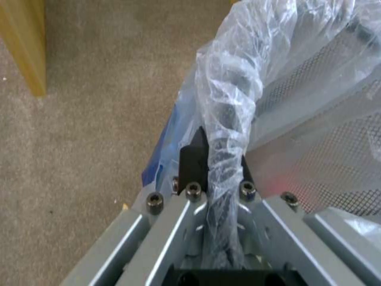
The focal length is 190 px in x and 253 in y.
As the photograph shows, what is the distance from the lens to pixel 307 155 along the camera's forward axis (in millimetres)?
217

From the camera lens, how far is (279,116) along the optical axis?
0.645 ft

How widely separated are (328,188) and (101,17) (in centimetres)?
61.3

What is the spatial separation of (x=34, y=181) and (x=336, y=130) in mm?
485

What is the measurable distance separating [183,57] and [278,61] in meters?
0.460

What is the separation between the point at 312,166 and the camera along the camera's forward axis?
21.7cm

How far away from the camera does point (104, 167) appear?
411 mm

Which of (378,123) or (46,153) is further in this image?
(46,153)

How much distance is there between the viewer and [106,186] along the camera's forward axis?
1.306 ft

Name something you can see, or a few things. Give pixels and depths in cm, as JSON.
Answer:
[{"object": "trash bin", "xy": [301, 98], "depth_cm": 18.5}]

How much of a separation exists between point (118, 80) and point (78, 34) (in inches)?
5.89

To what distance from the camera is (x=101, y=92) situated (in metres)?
0.470

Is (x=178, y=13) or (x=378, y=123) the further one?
(x=178, y=13)

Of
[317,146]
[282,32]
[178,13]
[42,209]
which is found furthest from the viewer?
[178,13]

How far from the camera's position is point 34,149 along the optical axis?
386 mm

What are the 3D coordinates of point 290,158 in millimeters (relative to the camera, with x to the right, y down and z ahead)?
(117, 13, 223)

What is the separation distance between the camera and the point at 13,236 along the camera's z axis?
33.1 cm

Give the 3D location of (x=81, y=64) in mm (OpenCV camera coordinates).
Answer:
(-272, -148, 481)
